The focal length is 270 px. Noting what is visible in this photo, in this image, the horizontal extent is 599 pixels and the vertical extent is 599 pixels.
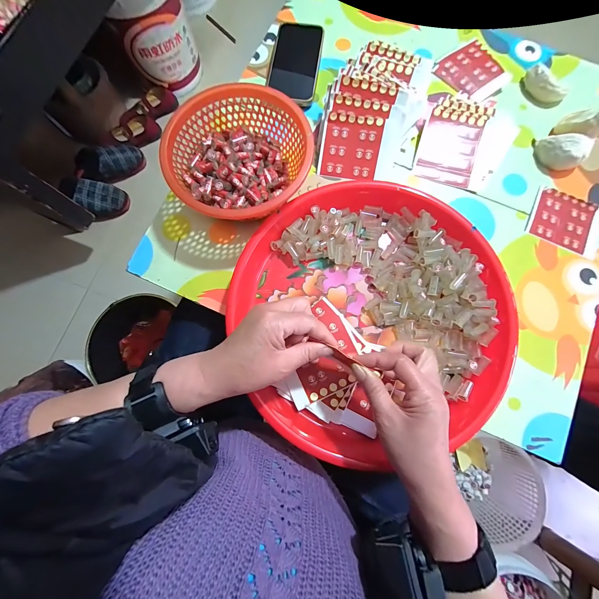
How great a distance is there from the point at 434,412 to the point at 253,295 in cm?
23.2

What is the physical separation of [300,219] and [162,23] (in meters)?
1.02

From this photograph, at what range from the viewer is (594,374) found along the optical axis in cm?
70.1

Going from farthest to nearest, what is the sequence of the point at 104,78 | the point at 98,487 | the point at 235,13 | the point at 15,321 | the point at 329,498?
the point at 235,13 > the point at 104,78 > the point at 15,321 > the point at 329,498 > the point at 98,487

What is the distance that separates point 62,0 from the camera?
0.55m

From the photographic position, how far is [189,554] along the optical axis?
0.17 meters

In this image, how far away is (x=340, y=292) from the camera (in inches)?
13.74

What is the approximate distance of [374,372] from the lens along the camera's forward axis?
0.26 metres

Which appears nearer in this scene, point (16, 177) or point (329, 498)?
point (329, 498)

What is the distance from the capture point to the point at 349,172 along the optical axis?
1.258ft

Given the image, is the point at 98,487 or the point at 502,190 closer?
the point at 98,487

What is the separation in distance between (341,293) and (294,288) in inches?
2.46

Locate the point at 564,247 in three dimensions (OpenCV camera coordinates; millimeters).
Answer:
(363, -71, 365)

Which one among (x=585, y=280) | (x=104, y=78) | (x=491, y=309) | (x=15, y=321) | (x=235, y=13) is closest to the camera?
(x=491, y=309)

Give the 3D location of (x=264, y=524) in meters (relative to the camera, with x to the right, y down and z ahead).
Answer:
(-0.027, 0.172, 0.204)

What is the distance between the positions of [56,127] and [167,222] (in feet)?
2.95

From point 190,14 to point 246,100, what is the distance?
48.31 inches

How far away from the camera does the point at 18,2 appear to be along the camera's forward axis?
1.611 feet

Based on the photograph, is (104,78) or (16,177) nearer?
(16,177)

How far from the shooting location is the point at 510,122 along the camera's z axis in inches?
15.65

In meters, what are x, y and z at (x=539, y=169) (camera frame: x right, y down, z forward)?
(0.358, -0.193, 0.398)

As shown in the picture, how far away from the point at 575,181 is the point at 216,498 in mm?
600

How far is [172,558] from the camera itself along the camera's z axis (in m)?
0.16
